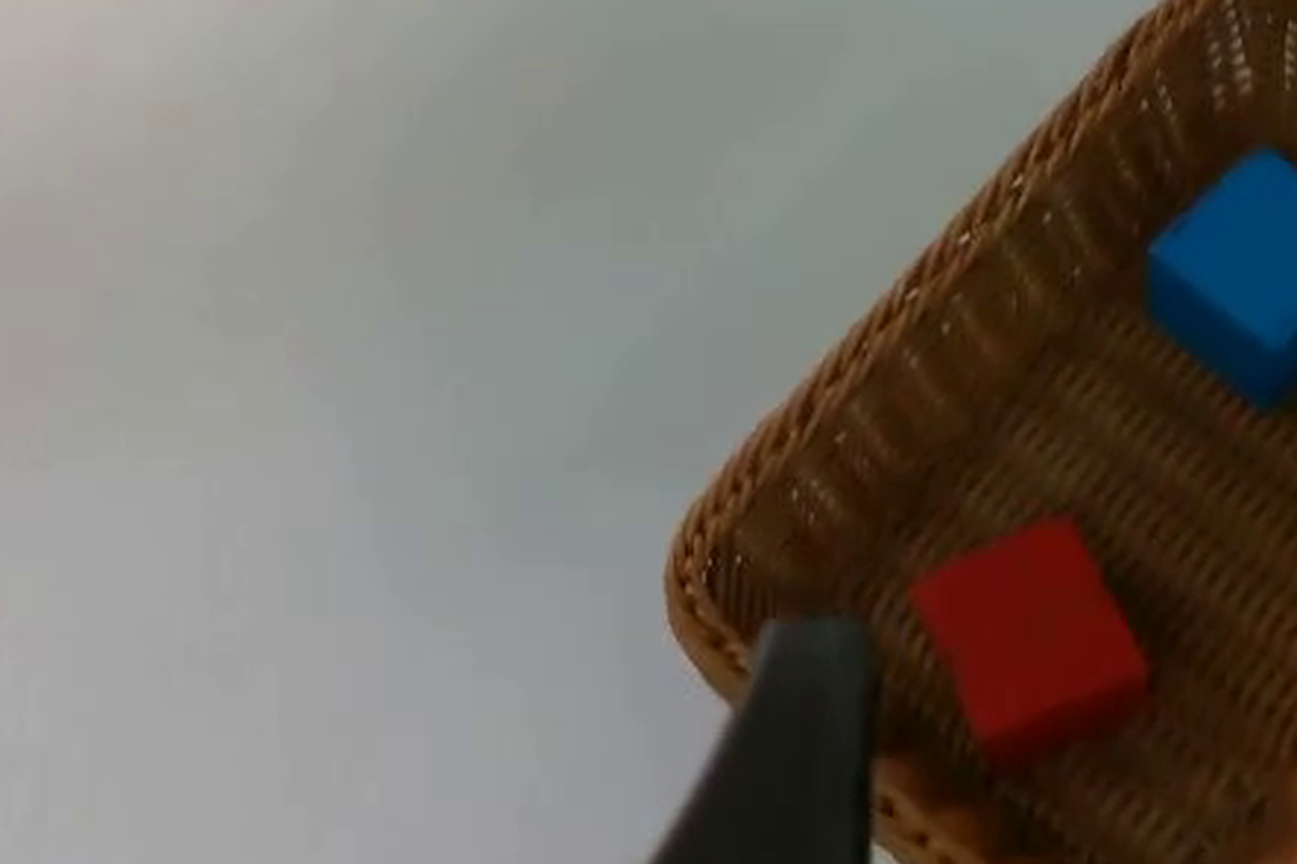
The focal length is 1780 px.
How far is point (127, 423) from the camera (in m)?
0.63
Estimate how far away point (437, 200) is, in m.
0.65
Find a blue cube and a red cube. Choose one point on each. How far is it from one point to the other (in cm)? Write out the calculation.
Blue cube: at (1263, 276), depth ≈ 51.9 cm
Red cube: at (1029, 634), depth ≈ 48.1 cm
Difference across the image ≈ 12.0 cm
Depth difference = 51.9 − 48.1 = 3.8 cm
Distance = √(difference across the image² + depth difference²) = √(12.0² + 3.8²) = 12.6 cm
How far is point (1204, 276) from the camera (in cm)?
52.3
